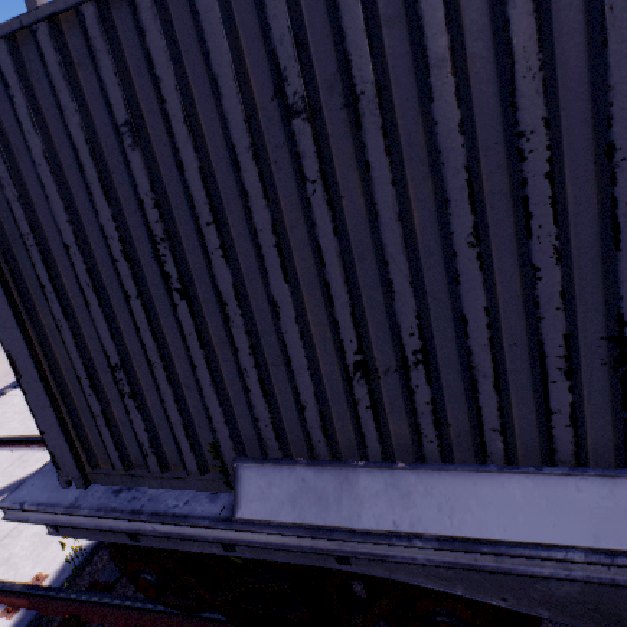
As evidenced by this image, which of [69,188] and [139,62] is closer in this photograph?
[139,62]

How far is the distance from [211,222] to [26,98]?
1106mm

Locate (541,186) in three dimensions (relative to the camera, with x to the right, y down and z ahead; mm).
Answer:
(828, -465, 1625)

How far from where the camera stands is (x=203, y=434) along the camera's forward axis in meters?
2.72

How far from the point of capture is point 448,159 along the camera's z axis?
1682mm

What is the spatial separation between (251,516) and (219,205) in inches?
63.6

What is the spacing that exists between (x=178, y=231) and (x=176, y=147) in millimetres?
405

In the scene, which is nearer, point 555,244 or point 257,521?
point 555,244

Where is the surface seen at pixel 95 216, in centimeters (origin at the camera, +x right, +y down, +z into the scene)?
(-111, -50, 234)

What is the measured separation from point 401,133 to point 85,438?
268 centimetres

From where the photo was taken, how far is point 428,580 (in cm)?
247

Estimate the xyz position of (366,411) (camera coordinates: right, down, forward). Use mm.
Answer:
(257, 457, 2267)

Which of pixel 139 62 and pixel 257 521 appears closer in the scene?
pixel 139 62

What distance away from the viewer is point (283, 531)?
2.46 m

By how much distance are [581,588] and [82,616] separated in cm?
385

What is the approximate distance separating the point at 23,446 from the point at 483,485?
712 cm

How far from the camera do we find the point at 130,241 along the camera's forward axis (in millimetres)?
2326

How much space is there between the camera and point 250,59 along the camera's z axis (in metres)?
1.78

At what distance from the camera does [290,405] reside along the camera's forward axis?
2.44 metres

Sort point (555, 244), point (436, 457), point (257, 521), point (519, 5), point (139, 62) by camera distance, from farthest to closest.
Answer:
1. point (257, 521)
2. point (436, 457)
3. point (139, 62)
4. point (555, 244)
5. point (519, 5)

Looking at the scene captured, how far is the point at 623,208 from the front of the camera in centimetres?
157

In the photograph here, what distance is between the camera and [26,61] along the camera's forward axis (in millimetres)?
2102

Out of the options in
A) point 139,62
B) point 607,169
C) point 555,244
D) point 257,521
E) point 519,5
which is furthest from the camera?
point 257,521
